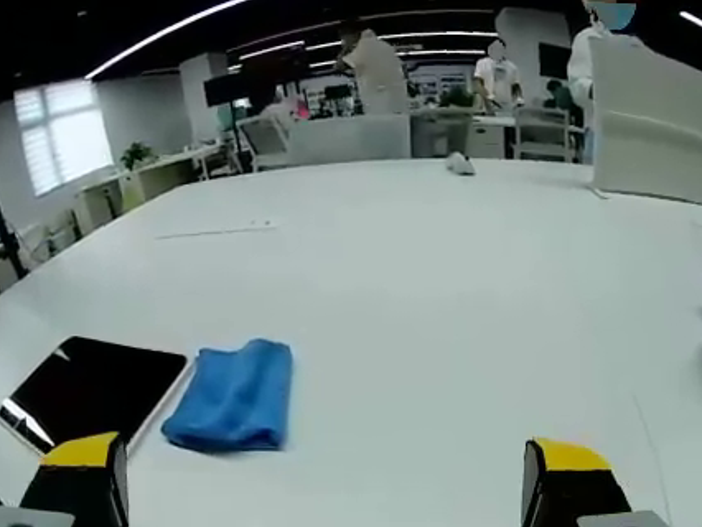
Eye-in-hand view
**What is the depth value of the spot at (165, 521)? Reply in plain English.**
About 15.3 cm from the camera.

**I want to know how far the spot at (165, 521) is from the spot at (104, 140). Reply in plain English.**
About 610.2 cm, straight-line.

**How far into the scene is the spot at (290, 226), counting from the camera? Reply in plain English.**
Estimated at 61.9 cm.

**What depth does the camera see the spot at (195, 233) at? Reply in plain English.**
About 65.6 cm.

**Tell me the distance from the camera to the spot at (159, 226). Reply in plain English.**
It's roughly 77.1 cm from the lens.

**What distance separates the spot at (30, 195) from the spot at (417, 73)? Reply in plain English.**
It's about 651.3 cm.

